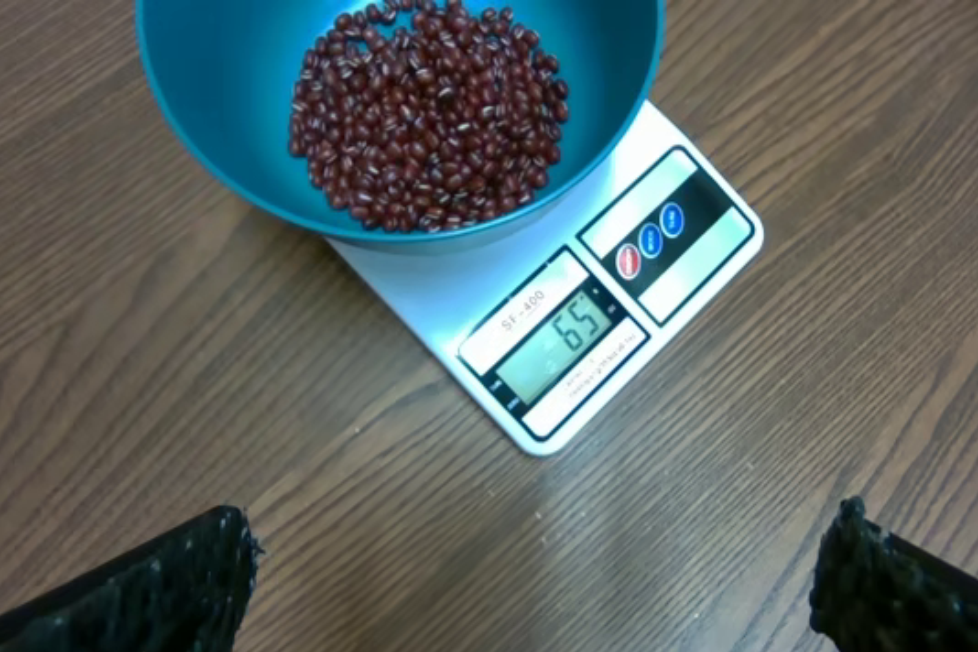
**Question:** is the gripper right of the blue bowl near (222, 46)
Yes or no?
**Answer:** yes

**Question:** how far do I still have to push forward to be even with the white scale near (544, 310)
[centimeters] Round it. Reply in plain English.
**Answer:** About 16 centimeters, forward only.

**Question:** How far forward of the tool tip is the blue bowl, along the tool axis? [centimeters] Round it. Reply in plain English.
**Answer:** About 17 centimeters along the axis.

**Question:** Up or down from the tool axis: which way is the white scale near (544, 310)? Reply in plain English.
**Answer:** Move the gripper down.

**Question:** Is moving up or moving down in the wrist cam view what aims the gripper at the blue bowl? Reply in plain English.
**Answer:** Up, in its own frame.

